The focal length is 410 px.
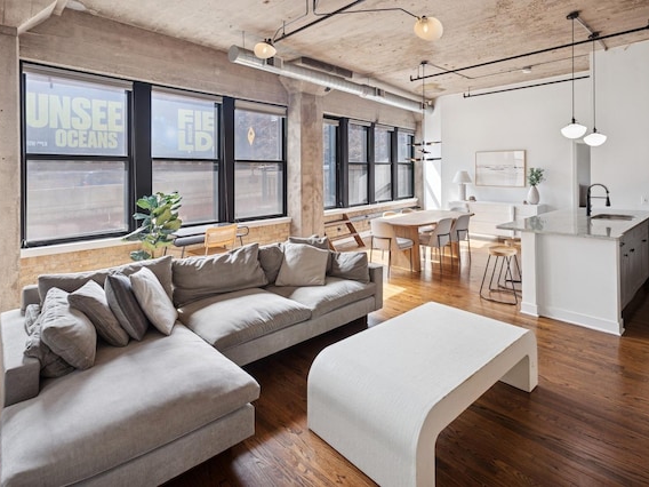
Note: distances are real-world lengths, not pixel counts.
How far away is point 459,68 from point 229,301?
631 cm

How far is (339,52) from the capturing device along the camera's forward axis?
6.20m

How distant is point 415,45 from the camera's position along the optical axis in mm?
6024

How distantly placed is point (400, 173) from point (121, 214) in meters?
7.24

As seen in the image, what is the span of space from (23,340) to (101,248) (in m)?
2.82

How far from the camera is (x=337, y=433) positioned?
7.17 ft

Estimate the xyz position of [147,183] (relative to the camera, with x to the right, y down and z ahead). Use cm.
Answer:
(-236, -80, 542)

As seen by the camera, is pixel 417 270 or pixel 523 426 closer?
pixel 523 426

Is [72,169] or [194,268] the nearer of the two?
[194,268]

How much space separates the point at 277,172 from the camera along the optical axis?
7297 mm

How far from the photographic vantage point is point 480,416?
2529 mm

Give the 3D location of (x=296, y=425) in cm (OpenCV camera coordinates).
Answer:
(-17, 109, 245)

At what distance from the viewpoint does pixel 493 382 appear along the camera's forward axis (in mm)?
2296

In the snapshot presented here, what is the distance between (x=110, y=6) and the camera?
14.7 feet

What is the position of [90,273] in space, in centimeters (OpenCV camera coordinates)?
(-172, 22, 298)

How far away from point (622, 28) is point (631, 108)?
119 cm

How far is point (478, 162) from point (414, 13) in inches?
213

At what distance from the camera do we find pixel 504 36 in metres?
5.76

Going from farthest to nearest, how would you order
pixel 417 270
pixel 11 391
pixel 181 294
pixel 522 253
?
pixel 417 270
pixel 522 253
pixel 181 294
pixel 11 391

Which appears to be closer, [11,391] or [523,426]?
[11,391]

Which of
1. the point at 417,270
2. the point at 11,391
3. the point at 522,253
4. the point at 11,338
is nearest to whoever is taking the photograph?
the point at 11,391

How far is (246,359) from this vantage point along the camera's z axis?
2902 mm

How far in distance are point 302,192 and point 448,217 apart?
8.15ft
